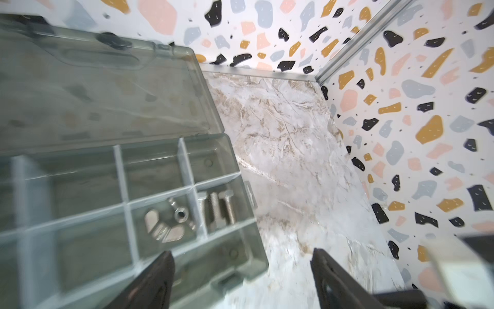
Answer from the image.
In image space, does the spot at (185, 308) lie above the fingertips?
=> no
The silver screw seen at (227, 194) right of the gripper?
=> no
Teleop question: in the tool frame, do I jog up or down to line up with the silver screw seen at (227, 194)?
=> down
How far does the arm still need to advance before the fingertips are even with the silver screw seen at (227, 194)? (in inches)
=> roughly 6.0 in
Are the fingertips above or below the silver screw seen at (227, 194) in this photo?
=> below
